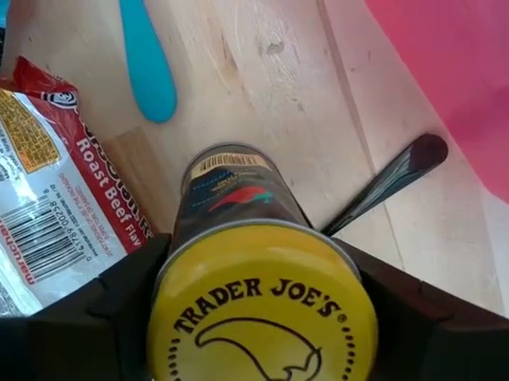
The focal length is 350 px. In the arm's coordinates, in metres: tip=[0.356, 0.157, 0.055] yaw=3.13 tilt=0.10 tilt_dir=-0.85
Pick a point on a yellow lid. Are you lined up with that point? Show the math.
Yellow lid: pixel (263, 315)
Going straight down, the gripper lands at: (249, 251)
Gap right in the image ≈ 0.002 m
Gap up in the image ≈ 0.006 m, ignoring height (the point only appears below the landing spot because of the viewpoint)
Image right, in the arm's axes = (cos(yaw), sin(yaw)) = (cos(3.13), sin(3.13)) = (-1.000, 0.012)
Image up, in the arm's axes = (-sin(yaw), cos(yaw)) = (-0.012, -1.000)
Move = gap right * image right + gap up * image up = 0.002 * (-1.000, 0.012) + 0.006 * (-0.012, -1.000) = (-0.002, -0.006) m
Target = tip + move = (0.356, 0.157) + (-0.002, -0.006) = (0.354, 0.151) m
Distance to move = sqrt((-0.002)^2 + (-0.006)^2) = 0.006 m
Lined up (within 0.02 m)? 0.006 < 0.02, so yes
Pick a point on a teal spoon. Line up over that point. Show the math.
Teal spoon: pixel (153, 84)
Going straight down, the gripper lands at: (249, 251)
Gap right in the image ≈ -0.042 m
Gap up in the image ≈ 0.052 m
Image right, in the arm's axes = (cos(yaw), sin(yaw)) = (cos(3.13), sin(3.13)) = (-1.000, 0.012)
Image up, in the arm's axes = (-sin(yaw), cos(yaw)) = (-0.012, -1.000)
Move = gap right * image right + gap up * image up = -0.042 * (-1.000, 0.012) + 0.052 * (-0.012, -1.000) = (0.041, -0.053) m
Target = tip + move = (0.356, 0.157) + (0.041, -0.053) = (0.397, 0.104) m
Distance to move = sqrt(0.041^2 + (-0.053)^2) = 0.067 m
Lined up to begin with (within 0.02 m)? 0.067 >= 0.02, so no
